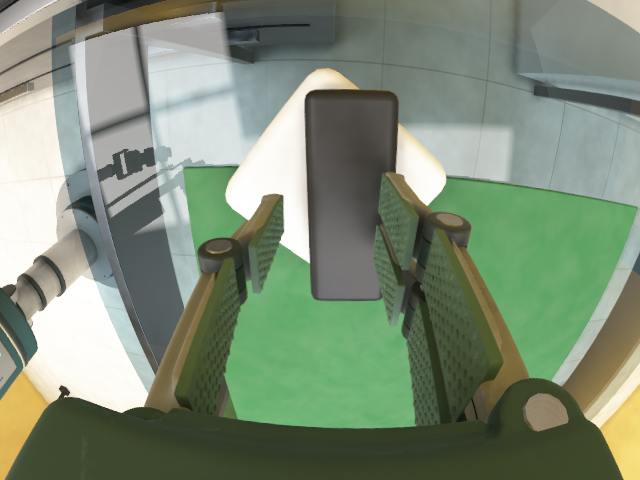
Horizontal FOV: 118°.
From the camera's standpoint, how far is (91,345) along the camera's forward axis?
1513mm

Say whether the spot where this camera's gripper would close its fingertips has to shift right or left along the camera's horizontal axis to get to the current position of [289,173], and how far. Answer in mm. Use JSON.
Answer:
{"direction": "left", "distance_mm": 27}

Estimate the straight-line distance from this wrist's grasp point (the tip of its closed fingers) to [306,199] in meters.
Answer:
0.05

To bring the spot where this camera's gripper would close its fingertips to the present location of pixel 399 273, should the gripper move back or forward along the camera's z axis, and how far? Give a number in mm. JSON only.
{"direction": "back", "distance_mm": 30}

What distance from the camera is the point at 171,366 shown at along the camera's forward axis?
0.254 ft

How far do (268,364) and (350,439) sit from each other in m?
0.36

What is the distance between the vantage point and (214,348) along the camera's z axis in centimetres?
8.8

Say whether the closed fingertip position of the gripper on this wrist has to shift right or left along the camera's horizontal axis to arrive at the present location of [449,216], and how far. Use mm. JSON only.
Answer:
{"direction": "right", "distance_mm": 47}

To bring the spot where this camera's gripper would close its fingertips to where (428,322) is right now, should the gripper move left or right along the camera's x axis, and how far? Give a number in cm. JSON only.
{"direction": "right", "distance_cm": 3.7}

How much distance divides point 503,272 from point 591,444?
304mm

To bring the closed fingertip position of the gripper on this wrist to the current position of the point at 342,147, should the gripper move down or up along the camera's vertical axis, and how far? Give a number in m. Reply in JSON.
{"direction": "up", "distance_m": 0.053}

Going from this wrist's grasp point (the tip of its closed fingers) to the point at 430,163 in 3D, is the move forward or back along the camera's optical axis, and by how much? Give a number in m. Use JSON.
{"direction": "forward", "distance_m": 0.032}

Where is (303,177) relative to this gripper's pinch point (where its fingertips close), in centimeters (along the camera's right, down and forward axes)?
(-1.7, -3.9, 3.8)

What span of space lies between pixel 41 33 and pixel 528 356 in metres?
0.87

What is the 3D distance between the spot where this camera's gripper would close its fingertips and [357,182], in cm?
4.4

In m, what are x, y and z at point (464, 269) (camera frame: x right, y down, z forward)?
(0.044, 0.009, 0.087)

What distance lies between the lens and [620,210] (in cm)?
25.0

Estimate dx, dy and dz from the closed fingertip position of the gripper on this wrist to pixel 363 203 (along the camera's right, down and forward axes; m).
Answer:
(0.023, -0.019, 0.029)

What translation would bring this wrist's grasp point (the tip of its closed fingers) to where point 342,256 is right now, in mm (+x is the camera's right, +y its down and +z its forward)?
(10, 17, 48)

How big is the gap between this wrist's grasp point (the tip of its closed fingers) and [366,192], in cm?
4.4
